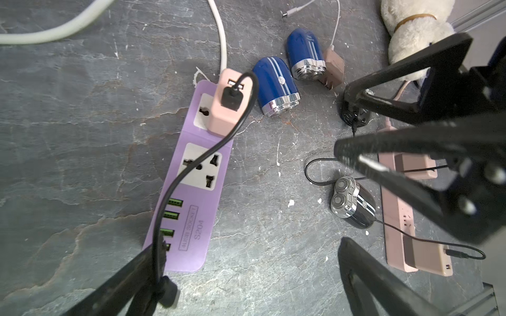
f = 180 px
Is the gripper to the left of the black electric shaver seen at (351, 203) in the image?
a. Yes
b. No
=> a
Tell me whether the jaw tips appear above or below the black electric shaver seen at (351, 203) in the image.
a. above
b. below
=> b
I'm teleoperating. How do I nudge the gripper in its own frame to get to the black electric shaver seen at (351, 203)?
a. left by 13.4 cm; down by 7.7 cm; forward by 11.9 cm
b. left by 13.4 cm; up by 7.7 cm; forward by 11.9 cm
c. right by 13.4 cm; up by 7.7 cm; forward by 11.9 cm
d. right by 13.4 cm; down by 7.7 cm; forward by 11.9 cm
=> d
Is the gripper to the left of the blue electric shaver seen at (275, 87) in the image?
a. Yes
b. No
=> a
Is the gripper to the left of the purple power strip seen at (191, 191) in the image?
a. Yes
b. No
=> b
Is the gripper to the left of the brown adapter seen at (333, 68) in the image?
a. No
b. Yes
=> b
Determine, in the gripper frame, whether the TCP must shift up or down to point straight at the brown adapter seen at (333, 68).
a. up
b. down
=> a
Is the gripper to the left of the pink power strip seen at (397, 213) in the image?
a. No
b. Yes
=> b
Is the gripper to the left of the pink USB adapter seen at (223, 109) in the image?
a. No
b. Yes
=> a
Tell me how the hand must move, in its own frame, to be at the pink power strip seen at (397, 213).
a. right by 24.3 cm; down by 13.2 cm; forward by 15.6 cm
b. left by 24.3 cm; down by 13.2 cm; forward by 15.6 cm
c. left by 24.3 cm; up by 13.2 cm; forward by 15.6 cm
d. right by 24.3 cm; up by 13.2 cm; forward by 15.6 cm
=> a
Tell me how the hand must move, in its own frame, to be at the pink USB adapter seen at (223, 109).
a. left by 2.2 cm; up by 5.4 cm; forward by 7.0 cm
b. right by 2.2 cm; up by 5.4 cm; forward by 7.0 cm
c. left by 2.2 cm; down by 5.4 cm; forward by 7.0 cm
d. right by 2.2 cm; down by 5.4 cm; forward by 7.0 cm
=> a
